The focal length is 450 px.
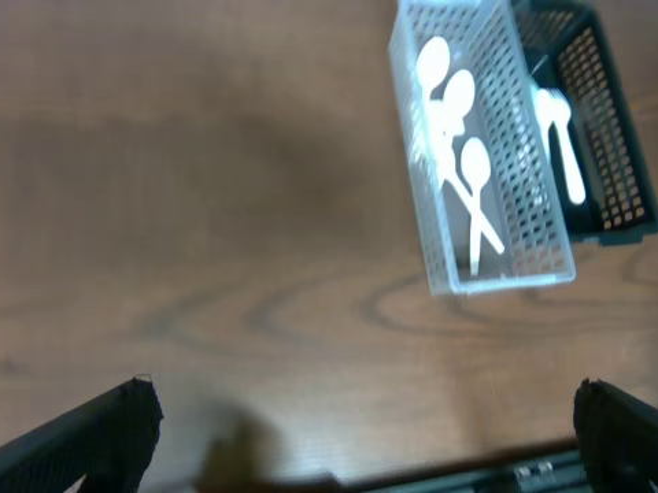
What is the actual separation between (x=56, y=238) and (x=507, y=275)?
1.523ft

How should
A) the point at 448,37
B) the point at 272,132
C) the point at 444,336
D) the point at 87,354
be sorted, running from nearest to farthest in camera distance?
the point at 87,354 → the point at 444,336 → the point at 272,132 → the point at 448,37

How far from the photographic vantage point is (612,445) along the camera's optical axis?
0.077 meters

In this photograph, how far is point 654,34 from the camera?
62.7cm

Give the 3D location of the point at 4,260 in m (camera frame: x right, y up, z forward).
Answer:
(-0.296, -0.013, 0.428)

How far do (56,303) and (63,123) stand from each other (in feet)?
0.602

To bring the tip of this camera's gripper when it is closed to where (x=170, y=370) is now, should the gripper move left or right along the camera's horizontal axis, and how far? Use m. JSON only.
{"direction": "left", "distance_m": 0.151}

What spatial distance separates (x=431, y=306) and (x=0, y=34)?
531 mm

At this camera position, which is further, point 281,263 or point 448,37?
point 448,37

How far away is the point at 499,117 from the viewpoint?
49.9 cm

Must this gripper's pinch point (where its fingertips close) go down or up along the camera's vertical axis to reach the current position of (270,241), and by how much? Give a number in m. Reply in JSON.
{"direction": "up", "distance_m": 0.039}

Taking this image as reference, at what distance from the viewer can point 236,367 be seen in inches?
16.89

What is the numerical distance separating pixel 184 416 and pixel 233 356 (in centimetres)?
6.7

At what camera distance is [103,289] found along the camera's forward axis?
0.432 m

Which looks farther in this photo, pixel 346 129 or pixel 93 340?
pixel 346 129

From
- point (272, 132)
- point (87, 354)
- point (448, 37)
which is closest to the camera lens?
point (87, 354)

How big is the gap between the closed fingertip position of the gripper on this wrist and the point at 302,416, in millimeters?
356

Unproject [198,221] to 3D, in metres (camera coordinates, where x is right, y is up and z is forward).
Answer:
(-0.131, 0.026, 0.461)

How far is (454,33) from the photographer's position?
535 mm

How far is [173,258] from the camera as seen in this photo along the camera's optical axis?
1.471 feet

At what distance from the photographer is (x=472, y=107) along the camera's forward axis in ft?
1.772

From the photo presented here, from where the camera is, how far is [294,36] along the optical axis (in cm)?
53.4

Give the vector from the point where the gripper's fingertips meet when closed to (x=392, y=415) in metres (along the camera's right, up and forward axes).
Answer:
(0.057, -0.134, 0.341)

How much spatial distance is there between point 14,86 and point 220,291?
29.7 centimetres

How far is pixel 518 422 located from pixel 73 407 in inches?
16.79

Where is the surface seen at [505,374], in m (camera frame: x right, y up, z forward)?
(0.189, -0.137, 0.461)

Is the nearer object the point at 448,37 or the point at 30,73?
the point at 30,73
